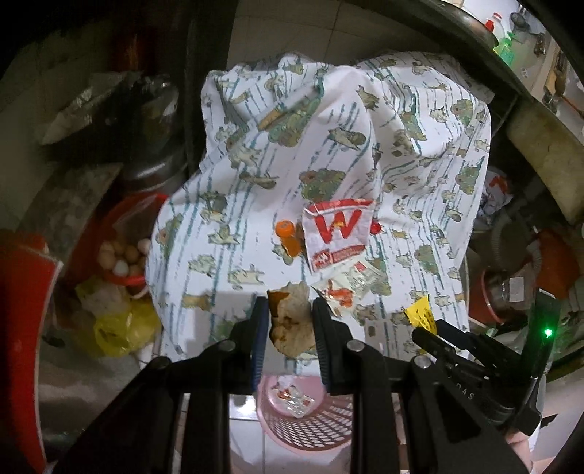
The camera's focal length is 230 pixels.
depth at point (136, 162): 40.3 cm
Euclidean point (136, 162)–the brown scrap at pixel (292, 322): 51.1 cm
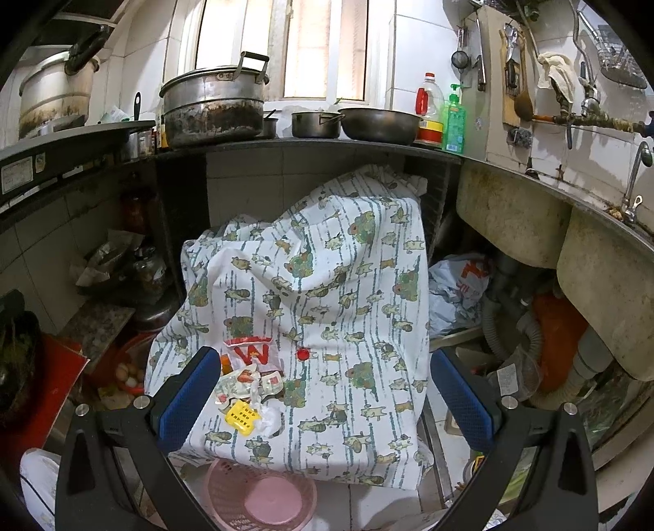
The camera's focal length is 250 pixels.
depth at the dark desk at pixel (307, 144): 45.9 cm
Euclidean the blackened lidded metal pot at pixel (213, 104)–the dark desk at pixel (307, 144): 22.1 cm
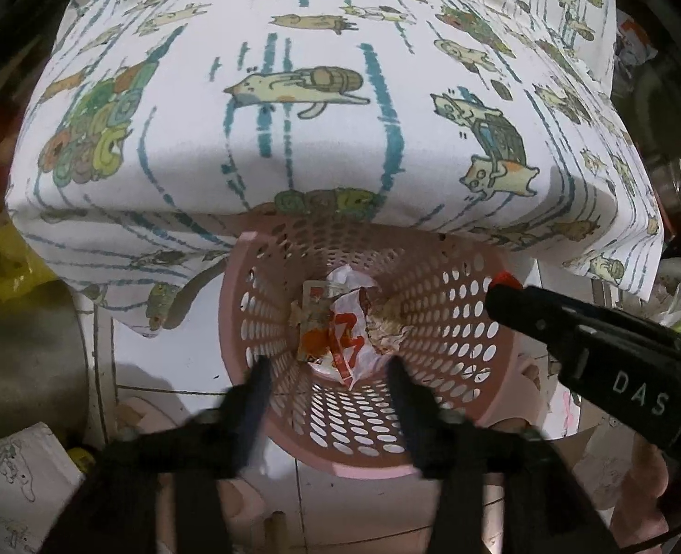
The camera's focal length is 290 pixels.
depth at point (384, 185): 10.4 cm
Euclidean point (459, 98)–the white cat-print cloth at pixel (313, 116): 7.0 cm
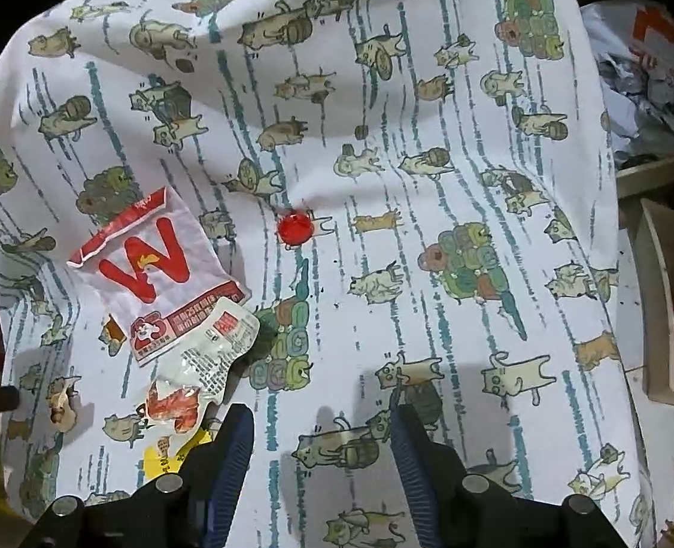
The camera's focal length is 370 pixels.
depth at the worktop at pixel (443, 112): 31.5 cm
Euclidean the red cap at pixel (295, 227)–the worktop at pixel (443, 112): 17.8 cm
